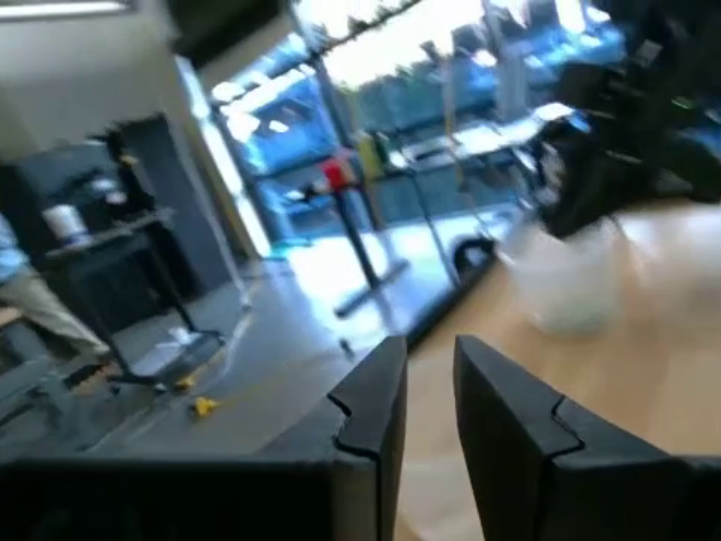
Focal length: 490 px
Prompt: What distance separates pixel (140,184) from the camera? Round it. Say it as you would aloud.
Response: Ten feet

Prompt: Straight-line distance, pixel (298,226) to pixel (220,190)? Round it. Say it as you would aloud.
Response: Three feet

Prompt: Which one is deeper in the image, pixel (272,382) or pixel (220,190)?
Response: Pixel (220,190)

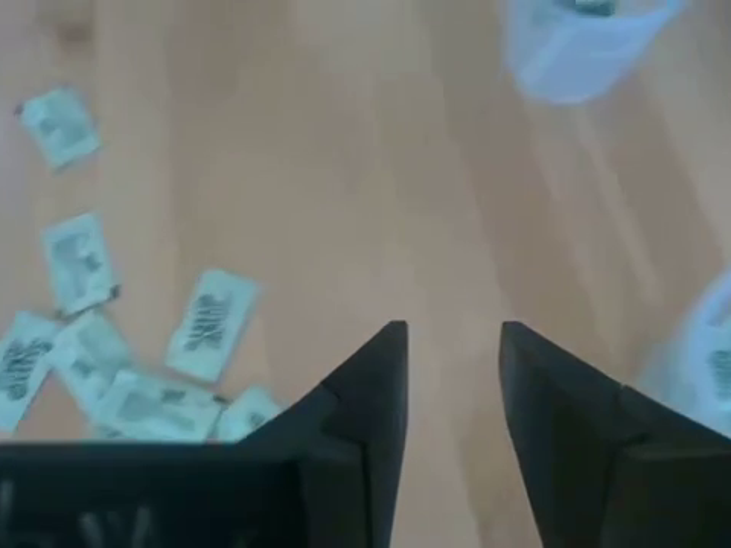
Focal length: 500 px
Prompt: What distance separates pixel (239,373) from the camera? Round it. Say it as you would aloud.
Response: One foot

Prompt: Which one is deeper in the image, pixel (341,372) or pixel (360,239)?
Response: Pixel (360,239)

